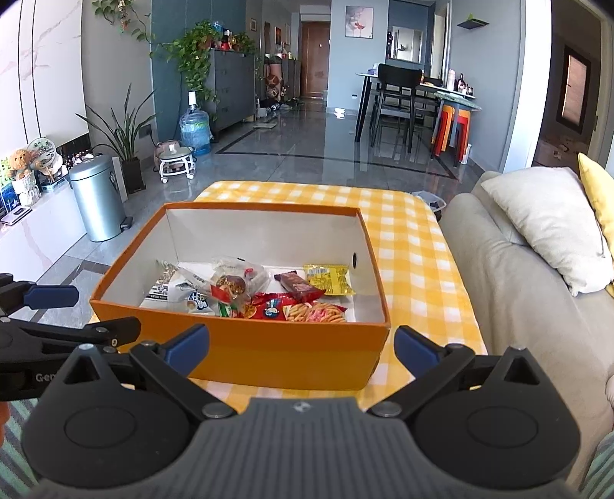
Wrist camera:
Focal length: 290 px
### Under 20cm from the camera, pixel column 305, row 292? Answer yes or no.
no

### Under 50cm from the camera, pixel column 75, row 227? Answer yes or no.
no

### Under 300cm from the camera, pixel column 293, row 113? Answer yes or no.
no

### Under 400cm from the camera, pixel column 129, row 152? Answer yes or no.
yes

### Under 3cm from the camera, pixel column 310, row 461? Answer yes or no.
no

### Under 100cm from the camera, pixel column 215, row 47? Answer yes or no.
no

